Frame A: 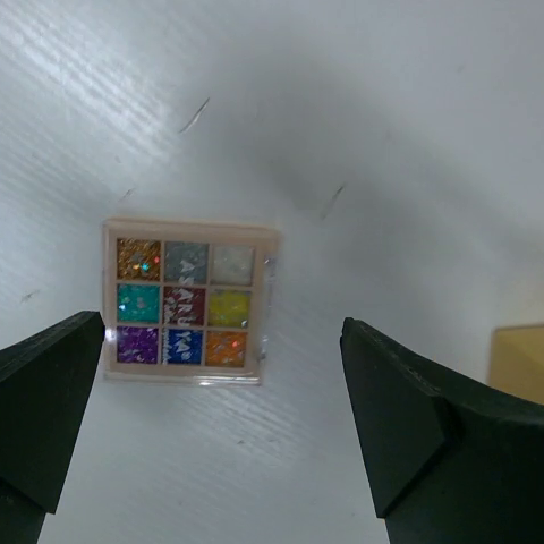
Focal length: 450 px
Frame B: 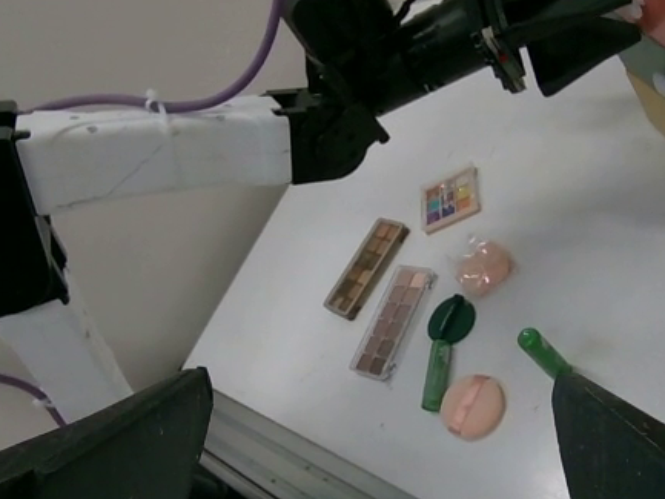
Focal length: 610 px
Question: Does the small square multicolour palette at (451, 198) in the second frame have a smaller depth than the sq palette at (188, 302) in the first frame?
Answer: no

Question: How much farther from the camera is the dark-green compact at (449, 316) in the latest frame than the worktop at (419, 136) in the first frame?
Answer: 40.8 cm

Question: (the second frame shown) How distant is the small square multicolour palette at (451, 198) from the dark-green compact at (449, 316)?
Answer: 16.6 cm

